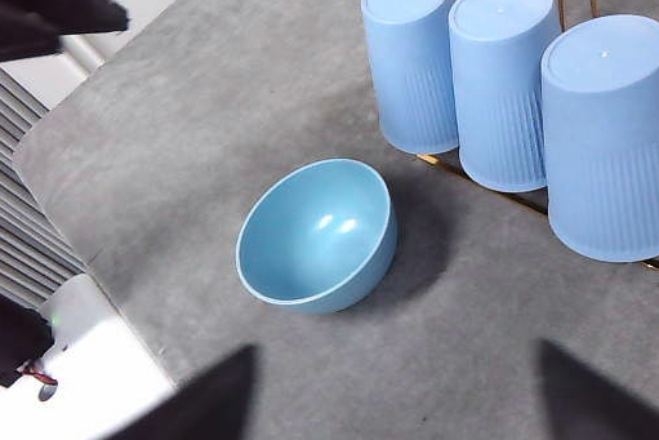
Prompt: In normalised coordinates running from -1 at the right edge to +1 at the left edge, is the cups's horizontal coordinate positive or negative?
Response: negative

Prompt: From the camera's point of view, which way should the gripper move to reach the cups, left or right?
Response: right

